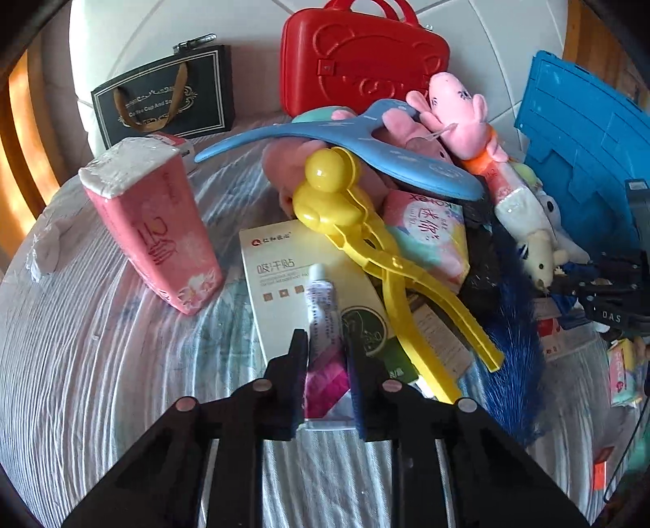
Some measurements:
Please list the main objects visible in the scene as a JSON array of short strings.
["red case with handle", "dark gift box with handle", "pink patterned package", "blue plastic object", "yellow plastic tongs", "tube with white cap", "pink plush toys", "white box", "blue plastic crate", "dark blue fluffy item"]
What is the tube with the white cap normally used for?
Holding and dispensing a cream or paste
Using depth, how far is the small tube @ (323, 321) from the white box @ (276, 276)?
48 millimeters
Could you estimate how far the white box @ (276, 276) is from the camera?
152 millimeters
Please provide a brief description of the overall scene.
A cluttered pile of assorted items, including plush toys, boxes, packages and brightly coloured plastic objects, rests on a shiny, wrinkled silver-grey surface. A padded white backing stands behind the pile. The black jaws of a gripper extend into the view from the bottom, on either side of a small tube.
